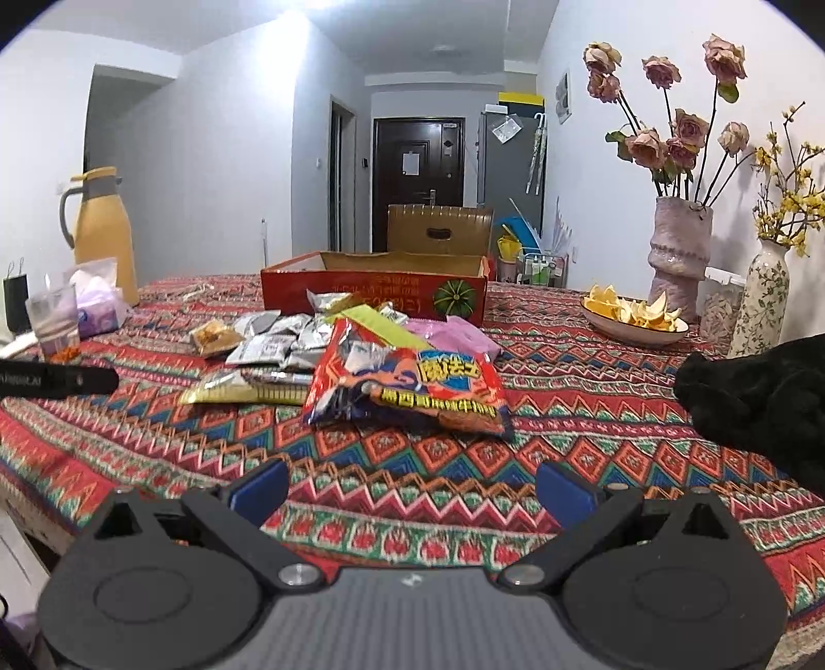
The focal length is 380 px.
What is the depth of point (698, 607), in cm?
3.8
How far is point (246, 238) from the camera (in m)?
2.839
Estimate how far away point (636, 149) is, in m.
0.458
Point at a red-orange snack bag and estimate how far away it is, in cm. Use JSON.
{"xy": [365, 380], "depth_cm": 27.0}
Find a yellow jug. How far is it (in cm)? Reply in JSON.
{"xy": [104, 229], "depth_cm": 52.1}
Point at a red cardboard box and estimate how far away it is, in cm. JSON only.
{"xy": [425, 287], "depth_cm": 49.0}
